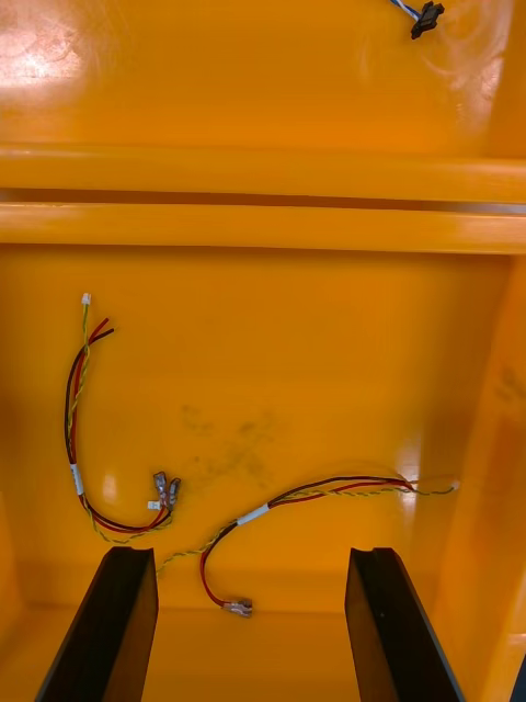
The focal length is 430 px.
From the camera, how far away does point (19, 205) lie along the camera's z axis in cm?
15.6

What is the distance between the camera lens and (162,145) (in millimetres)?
206

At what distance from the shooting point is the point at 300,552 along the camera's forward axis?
0.29m

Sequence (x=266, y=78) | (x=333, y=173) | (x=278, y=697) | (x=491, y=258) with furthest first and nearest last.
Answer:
1. (x=278, y=697)
2. (x=491, y=258)
3. (x=266, y=78)
4. (x=333, y=173)

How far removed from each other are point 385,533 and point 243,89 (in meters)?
0.28

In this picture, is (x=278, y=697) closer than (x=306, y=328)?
No

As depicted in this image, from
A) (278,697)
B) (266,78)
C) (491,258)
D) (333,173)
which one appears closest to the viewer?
(333,173)

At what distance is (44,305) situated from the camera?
235 mm

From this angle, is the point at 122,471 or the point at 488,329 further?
the point at 122,471

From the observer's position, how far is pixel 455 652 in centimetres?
28.1

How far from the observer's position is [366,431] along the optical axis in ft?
0.85

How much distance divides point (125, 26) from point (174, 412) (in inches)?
7.58

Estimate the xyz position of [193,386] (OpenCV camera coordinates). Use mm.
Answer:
(-35, 21, 251)

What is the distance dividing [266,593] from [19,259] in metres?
0.27

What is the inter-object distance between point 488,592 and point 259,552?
139 millimetres

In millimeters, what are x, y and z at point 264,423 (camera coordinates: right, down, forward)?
(7, 44, 259)

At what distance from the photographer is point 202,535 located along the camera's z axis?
289mm

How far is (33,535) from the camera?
0.957 ft

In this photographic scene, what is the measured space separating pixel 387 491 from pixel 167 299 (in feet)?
0.60

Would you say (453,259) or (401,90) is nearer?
(401,90)

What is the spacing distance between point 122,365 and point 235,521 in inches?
4.96

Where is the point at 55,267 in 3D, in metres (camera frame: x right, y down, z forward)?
(-0.105, -0.044, 0.227)

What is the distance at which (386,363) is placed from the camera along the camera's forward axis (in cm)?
24.6
